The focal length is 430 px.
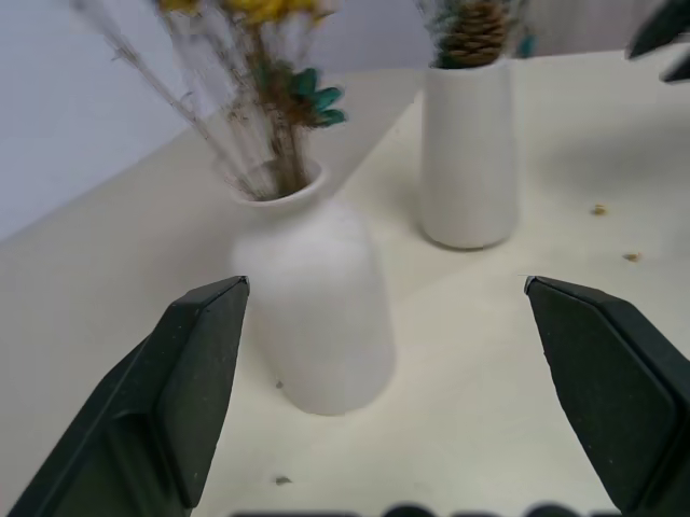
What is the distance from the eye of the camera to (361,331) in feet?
0.78

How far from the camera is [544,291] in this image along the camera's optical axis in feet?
0.31

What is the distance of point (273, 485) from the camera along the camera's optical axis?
0.22 m

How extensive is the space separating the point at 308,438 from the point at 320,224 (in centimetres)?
12.6

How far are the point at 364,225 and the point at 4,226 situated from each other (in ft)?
1.78

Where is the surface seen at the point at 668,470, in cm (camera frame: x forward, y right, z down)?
(6.1, 4.7, 3.1)

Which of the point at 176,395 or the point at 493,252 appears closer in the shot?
the point at 176,395

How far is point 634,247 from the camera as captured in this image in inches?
12.18

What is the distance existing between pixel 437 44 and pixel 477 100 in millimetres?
45

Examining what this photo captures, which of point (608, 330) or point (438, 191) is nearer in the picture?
point (608, 330)

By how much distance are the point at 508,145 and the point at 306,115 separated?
180 millimetres

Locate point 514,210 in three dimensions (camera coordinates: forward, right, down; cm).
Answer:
(34.3, 13.8, -4.1)

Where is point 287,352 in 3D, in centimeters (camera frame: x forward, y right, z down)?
(23.0, -3.1, 5.0)

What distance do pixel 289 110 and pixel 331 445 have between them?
17.7 centimetres

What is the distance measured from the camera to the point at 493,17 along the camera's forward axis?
25.6cm

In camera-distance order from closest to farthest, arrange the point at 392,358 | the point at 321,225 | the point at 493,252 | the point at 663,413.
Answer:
the point at 663,413 → the point at 321,225 → the point at 392,358 → the point at 493,252

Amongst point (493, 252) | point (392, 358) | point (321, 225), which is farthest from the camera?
point (493, 252)

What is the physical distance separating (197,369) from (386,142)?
0.50 metres

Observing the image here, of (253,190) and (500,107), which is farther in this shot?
(500,107)

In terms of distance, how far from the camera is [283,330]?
0.22 meters

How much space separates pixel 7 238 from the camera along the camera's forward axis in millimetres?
536

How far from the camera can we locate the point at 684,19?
232 millimetres

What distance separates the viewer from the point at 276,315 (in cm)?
21.3
